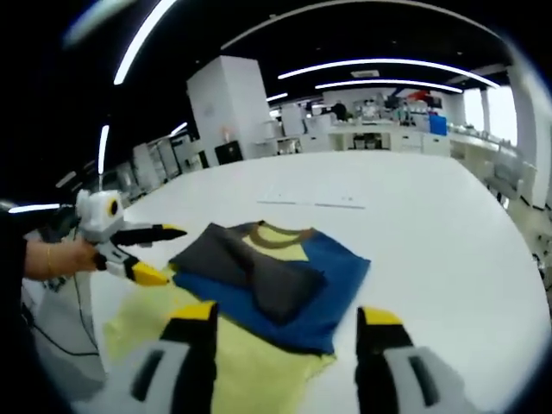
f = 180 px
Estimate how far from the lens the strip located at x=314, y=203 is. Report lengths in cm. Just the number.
43.2
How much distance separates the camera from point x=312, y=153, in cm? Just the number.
92.7
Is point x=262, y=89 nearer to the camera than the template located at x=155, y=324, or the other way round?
template located at x=155, y=324
